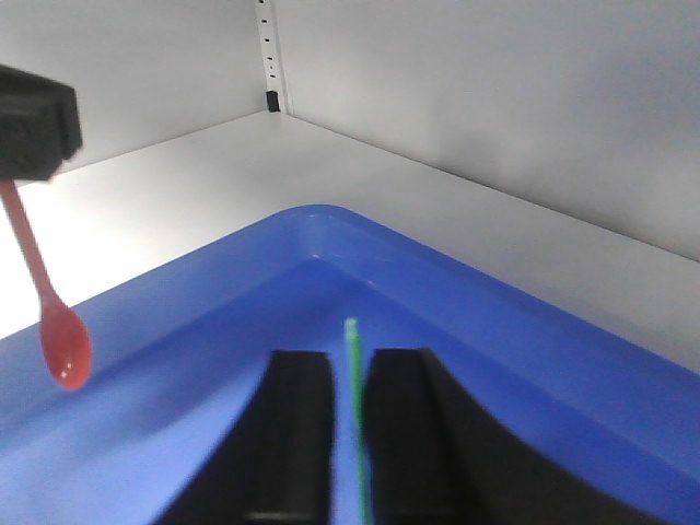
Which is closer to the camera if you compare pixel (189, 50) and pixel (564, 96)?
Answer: pixel (564, 96)
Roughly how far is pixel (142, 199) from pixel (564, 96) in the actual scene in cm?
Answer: approx. 39.5 cm
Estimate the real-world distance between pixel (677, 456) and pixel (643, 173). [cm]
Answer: approx. 19.2 cm
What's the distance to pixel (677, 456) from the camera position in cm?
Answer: approx. 22.4 cm
